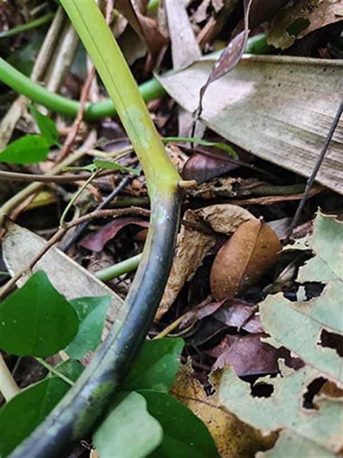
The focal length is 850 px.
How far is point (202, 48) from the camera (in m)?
0.649
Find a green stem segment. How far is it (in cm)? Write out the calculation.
Location: (119, 268)
Edge pixels: (96, 277), (141, 258)
Apparent span = sqrt((141 - 96)^2 + (277 - 258)^2) = 49 px
Real span: about 3.1 cm
Distance = focal length * real span / apparent span = 850 * 3.1 / 49 = 53.8 cm
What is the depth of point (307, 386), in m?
0.443
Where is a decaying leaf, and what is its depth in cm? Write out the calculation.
Location: (198, 244)
Edge pixels: (156, 318), (227, 204)
Apparent span = sqrt((227 - 156)^2 + (318 - 204)^2) = 134 px
Real span: about 8.6 cm
Distance = focal length * real span / apparent span = 850 * 8.6 / 134 = 54.6 cm
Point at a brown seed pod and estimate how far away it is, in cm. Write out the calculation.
Location: (243, 259)
Edge pixels: (213, 295), (270, 227)
Apparent span = sqrt((270 - 213)^2 + (295 - 227)^2) = 89 px
Real span: about 5.5 cm
Distance = focal length * real span / apparent span = 850 * 5.5 / 89 = 52.5 cm
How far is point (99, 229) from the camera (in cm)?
58.9
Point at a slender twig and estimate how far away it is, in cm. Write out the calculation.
Location: (78, 117)
Edge pixels: (58, 163), (94, 67)
Apparent span = sqrt((94 - 58)^2 + (163 - 67)^2) = 103 px
Real span: about 7.8 cm
Distance = focal length * real span / apparent span = 850 * 7.8 / 103 = 64.4 cm
